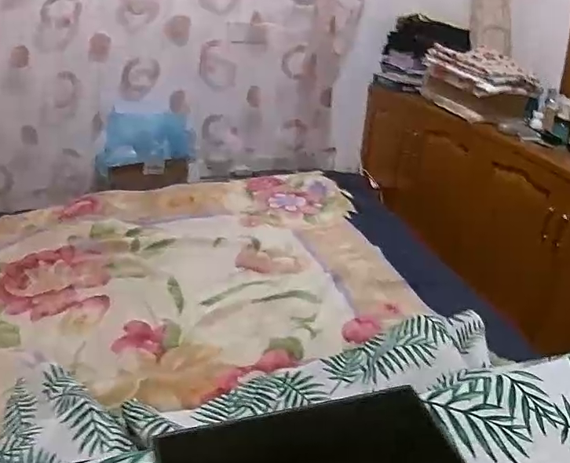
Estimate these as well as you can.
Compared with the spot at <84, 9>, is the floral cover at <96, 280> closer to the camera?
yep
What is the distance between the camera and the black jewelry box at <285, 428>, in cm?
around 20.4 centimeters
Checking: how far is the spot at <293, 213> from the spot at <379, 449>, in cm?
around 104.9 centimeters
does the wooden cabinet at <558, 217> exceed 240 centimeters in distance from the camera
nope
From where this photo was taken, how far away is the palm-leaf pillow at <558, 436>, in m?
around 0.267 meters
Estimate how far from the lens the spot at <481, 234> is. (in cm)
around 157.6 centimeters
